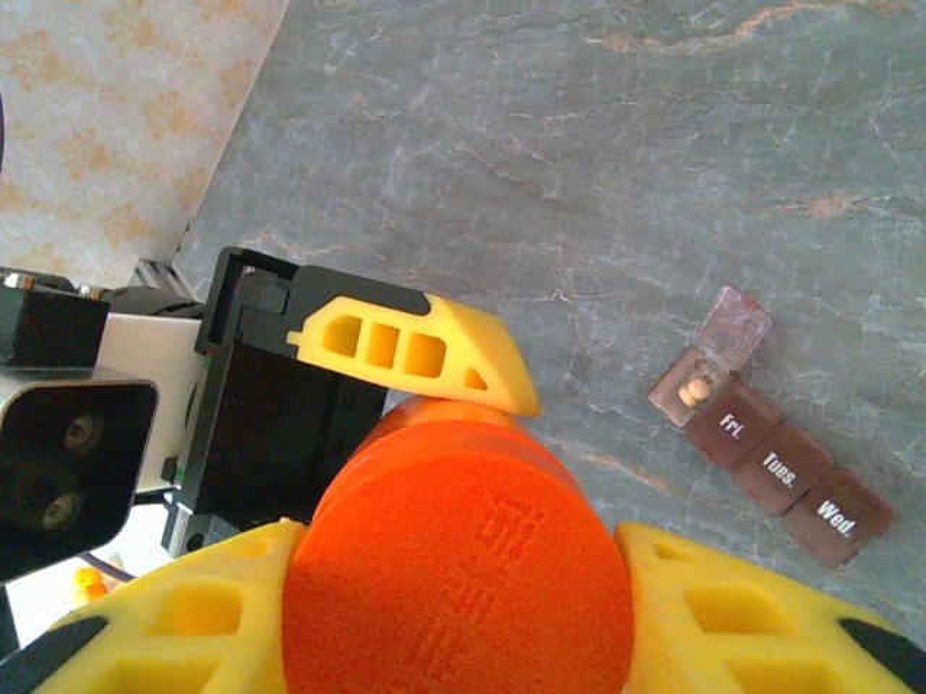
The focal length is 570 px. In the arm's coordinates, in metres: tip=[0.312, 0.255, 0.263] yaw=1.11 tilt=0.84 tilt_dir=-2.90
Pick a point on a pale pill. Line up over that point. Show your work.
Pale pill: pixel (699, 389)
Where the gripper would land: (741, 471)
Error right in the picture ≈ -0.020 m
Error up in the picture ≈ 0.040 m
Picture right, in the arm's axes = (cos(yaw), sin(yaw)) = (cos(1.11), sin(1.11)) = (0.445, 0.896)
Picture up, in the arm's axes = (-sin(yaw), cos(yaw)) = (-0.896, 0.445)
Move = error right * picture right + error up * picture up = -0.020 * (0.445, 0.896) + 0.040 * (-0.896, 0.445) = (-0.045, 0.000) m
New position = tip + move = (0.312, 0.255) + (-0.045, 0.000) = (0.267, 0.255) m
Distance to move = sqrt((-0.045)^2 + 0.000^2) = 0.045 m
Lined up before moving (within 0.02 m)? 0.045 >= 0.02, so no
